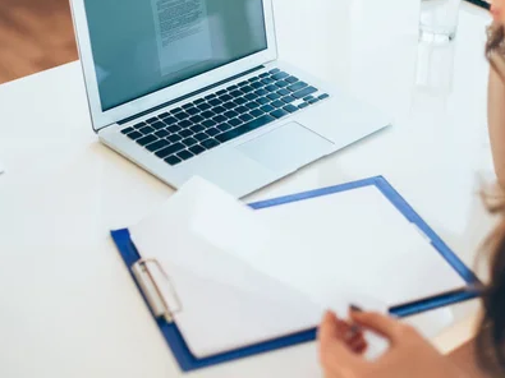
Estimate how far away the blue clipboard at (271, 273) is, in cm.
83.7
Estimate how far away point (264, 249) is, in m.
0.828
